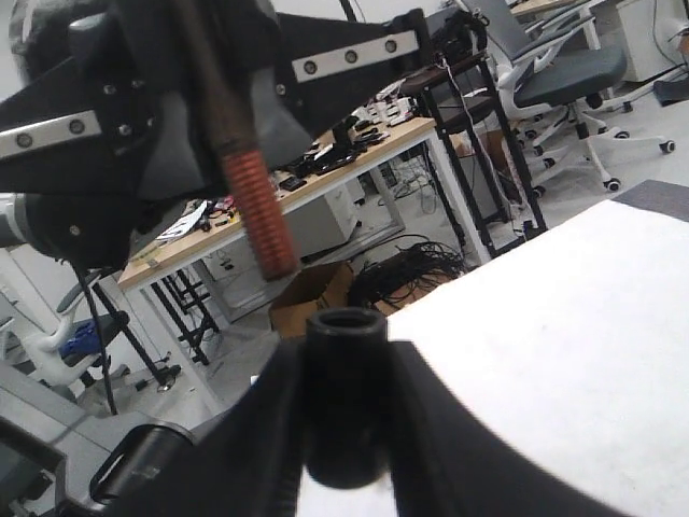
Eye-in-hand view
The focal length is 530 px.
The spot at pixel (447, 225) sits 9 feet from the camera.
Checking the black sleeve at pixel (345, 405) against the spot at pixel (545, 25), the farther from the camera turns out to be the spot at pixel (545, 25).
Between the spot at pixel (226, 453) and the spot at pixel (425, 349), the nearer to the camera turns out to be the spot at pixel (226, 453).
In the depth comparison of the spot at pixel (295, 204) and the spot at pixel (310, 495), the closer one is the spot at pixel (310, 495).
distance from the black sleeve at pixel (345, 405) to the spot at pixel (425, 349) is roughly 2 feet
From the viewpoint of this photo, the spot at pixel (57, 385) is 7 feet away.
